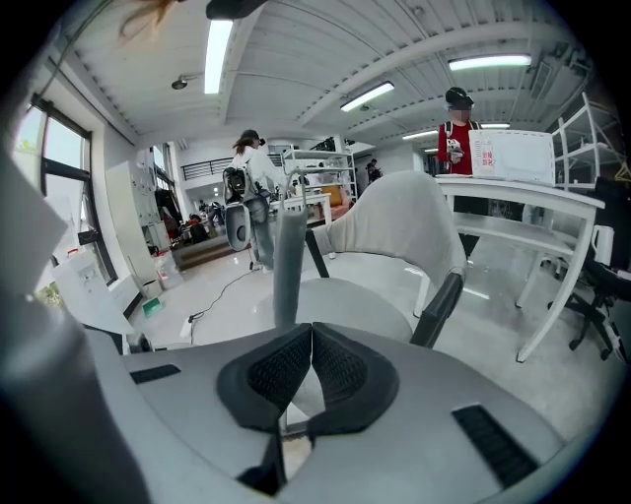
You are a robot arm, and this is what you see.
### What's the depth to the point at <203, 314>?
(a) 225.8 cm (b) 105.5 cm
(b)

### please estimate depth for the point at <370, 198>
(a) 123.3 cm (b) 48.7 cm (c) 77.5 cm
(b)

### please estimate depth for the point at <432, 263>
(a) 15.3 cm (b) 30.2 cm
(b)

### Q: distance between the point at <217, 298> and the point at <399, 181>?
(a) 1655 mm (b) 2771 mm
(a)

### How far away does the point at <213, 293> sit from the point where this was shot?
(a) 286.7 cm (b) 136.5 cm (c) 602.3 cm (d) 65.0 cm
(b)

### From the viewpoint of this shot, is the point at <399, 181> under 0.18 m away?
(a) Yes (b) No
(b)

